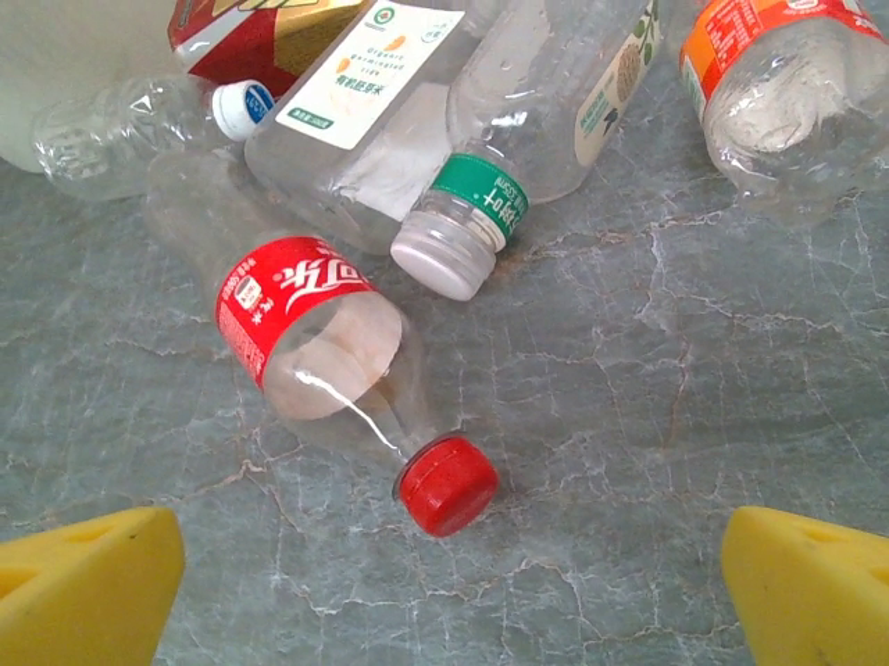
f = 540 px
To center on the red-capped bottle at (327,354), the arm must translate left.
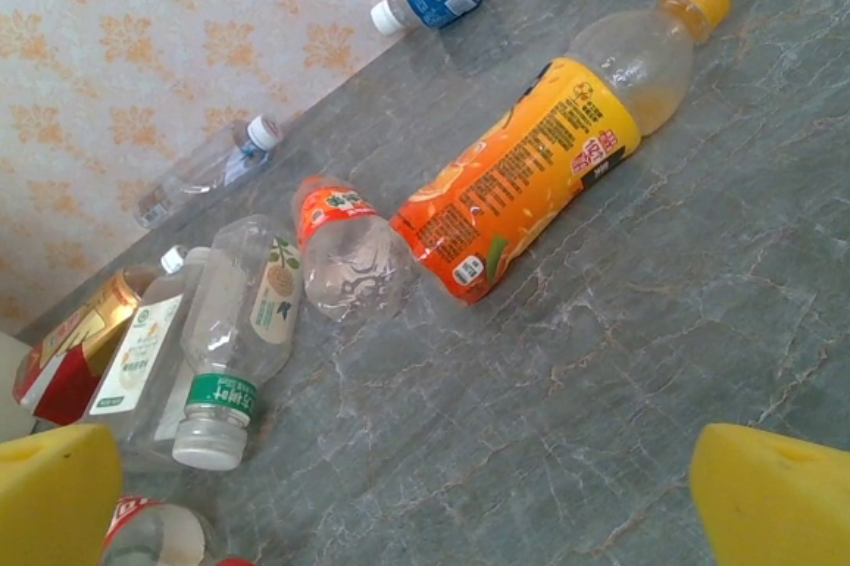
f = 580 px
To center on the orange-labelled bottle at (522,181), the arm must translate right.
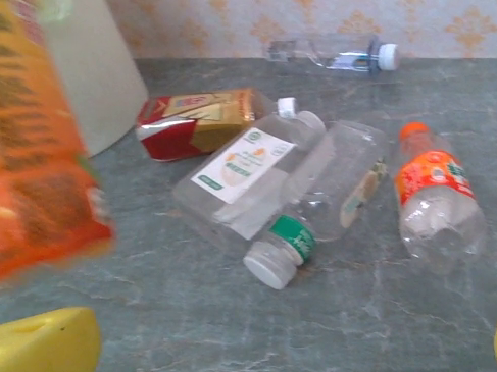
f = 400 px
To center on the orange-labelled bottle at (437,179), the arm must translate right.
